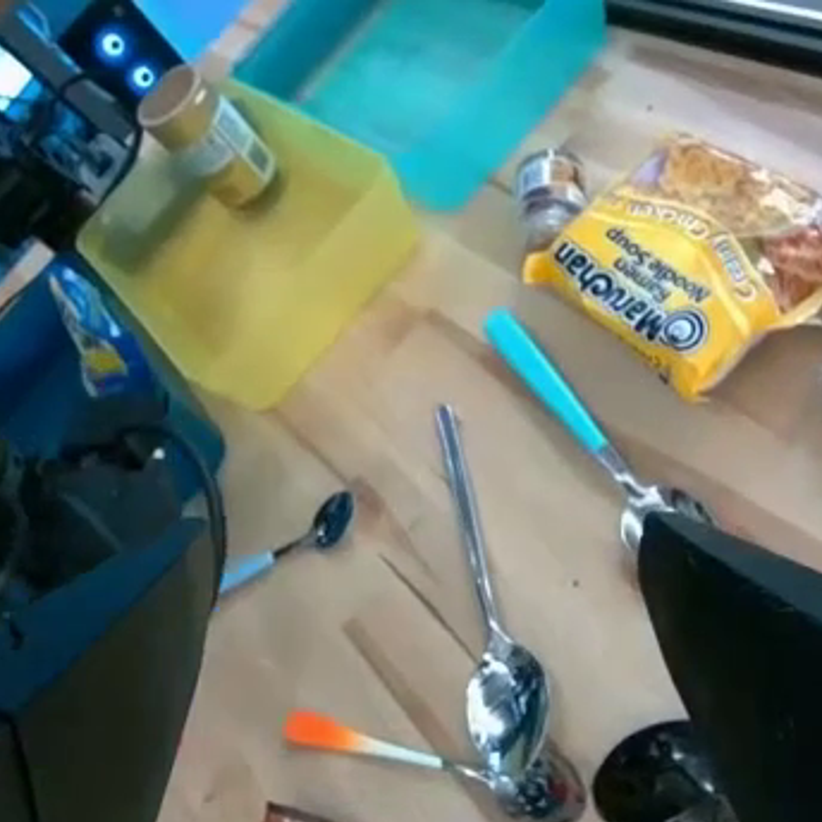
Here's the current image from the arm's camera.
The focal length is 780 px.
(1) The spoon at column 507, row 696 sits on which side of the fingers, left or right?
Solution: Right.
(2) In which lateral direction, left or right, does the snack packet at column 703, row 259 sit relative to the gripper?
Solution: Right.
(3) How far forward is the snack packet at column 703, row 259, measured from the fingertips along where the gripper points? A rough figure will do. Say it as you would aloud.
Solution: Two hundred seventy-seven millimetres.
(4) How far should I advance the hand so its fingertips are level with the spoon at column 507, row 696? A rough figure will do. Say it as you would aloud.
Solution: One hundred eighty-nine millimetres.
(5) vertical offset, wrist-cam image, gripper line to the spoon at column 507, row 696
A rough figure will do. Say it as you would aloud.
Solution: One hundred eighty-two millimetres down.
